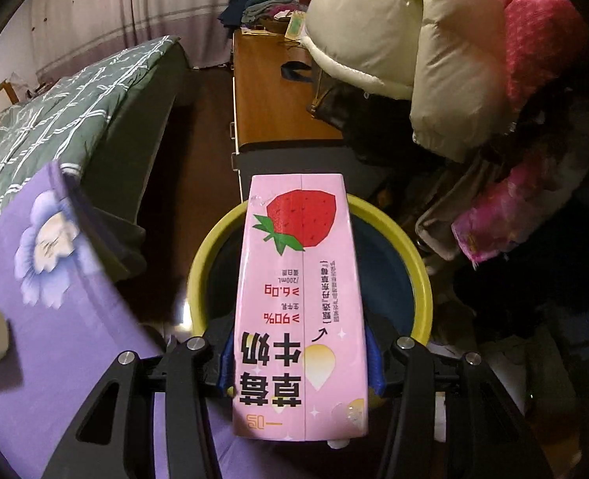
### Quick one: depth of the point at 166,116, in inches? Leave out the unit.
43.1

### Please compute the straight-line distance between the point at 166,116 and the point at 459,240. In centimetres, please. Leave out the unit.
143.4

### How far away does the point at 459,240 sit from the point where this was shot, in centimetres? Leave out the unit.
23.0

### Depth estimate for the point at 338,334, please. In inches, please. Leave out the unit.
3.1

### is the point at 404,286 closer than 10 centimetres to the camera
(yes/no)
No

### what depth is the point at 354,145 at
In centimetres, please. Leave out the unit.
36.3

